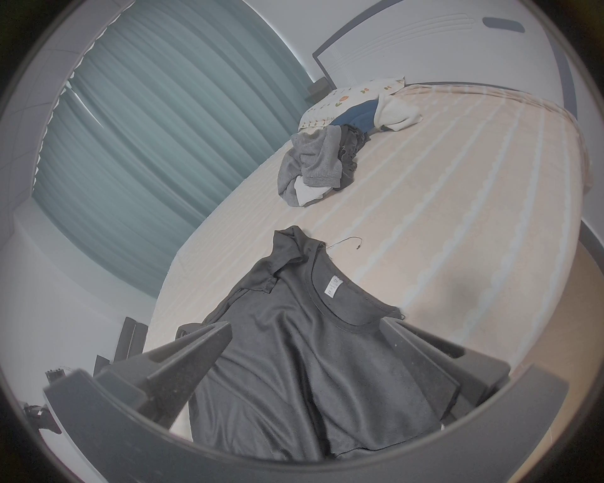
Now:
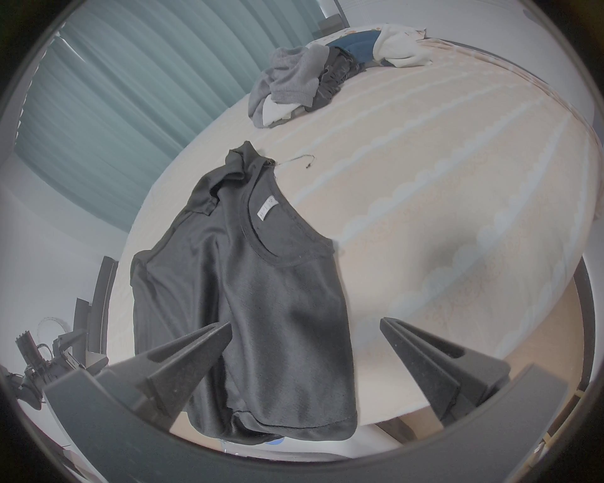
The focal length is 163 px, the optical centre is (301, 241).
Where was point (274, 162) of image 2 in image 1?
[324, 244]
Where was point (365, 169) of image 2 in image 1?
[405, 247]
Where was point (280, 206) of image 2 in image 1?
[345, 284]
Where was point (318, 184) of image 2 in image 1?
[372, 263]
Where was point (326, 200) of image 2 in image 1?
[383, 276]
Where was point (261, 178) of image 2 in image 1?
[317, 259]
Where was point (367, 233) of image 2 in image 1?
[420, 297]
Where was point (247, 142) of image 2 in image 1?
[295, 227]
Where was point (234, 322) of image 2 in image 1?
[333, 384]
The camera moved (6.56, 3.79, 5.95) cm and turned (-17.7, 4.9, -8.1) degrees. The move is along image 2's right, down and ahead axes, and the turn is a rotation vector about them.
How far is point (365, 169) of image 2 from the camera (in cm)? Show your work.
Same point in image 1: (405, 247)
Lens distortion: too large to triangulate
Depth ≈ 15.9 cm
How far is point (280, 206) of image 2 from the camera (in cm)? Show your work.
Same point in image 1: (345, 284)
Lens distortion: small
Corrected for the turn = (345, 284) rotated by (17.7, -4.9, 8.1) degrees = (326, 237)
Disparity in x = 326 − 280 = 46 px
Pixels from centre = 326 − 301 = 25 px
Depth = (focal length × move right − pixels from centre × move ahead) ÷ disparity = (163 × 6.56 − 25 × 5.95) ÷ 46 = (1069.28 − 148.75) ÷ 46 = 920.53 ÷ 46 = 20.0 cm
